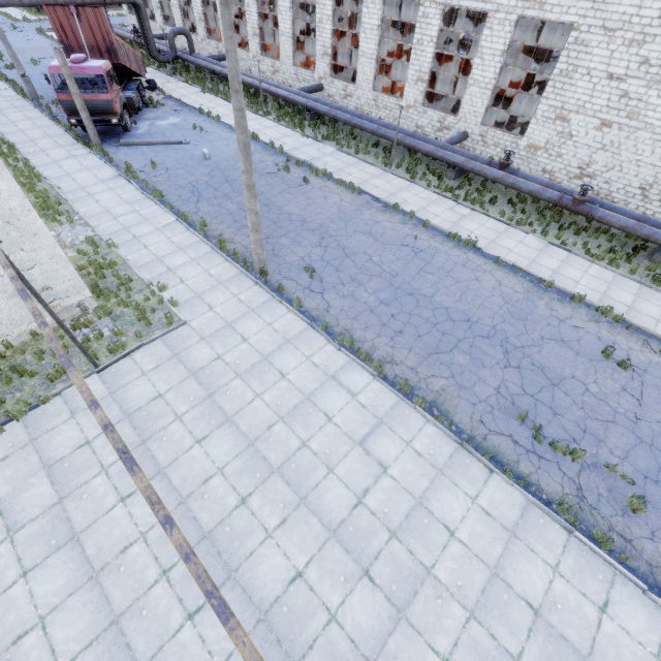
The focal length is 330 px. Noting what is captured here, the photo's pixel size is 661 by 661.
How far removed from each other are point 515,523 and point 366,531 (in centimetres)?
362

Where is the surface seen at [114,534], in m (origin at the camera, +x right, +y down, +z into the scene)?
(-4.83, 4.55, 7.37)

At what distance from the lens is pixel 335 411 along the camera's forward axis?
9586mm

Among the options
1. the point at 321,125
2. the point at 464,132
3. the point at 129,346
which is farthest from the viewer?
the point at 321,125

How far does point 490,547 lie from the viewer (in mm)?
7566

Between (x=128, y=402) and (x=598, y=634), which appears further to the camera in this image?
(x=128, y=402)

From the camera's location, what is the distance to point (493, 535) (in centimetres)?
773

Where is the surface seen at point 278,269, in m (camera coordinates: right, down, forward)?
(-2.15, -2.54, 13.64)

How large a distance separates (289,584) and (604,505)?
7.91 meters

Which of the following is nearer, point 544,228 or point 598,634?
point 598,634

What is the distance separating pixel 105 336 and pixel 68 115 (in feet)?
57.7

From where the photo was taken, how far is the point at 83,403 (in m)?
9.34

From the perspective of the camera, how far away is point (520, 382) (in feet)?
34.7

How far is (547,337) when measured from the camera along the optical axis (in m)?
11.9

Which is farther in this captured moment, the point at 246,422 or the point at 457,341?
the point at 457,341

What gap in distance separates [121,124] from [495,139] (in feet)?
76.8

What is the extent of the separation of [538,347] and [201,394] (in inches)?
445

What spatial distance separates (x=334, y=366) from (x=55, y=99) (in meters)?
30.6

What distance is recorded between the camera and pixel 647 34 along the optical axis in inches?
580

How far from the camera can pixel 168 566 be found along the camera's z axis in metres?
7.05

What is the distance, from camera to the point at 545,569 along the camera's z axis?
735cm

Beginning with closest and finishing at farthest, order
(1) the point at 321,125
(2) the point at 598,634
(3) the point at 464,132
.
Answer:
(2) the point at 598,634
(3) the point at 464,132
(1) the point at 321,125

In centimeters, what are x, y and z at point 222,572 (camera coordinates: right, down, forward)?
(-229, 515, 702)
